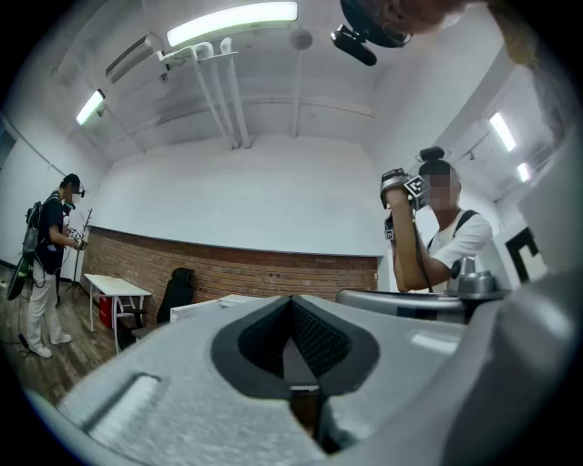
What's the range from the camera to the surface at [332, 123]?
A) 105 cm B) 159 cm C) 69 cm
B

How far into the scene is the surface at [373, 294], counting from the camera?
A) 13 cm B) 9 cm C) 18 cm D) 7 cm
B

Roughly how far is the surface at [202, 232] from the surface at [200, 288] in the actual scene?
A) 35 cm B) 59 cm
B

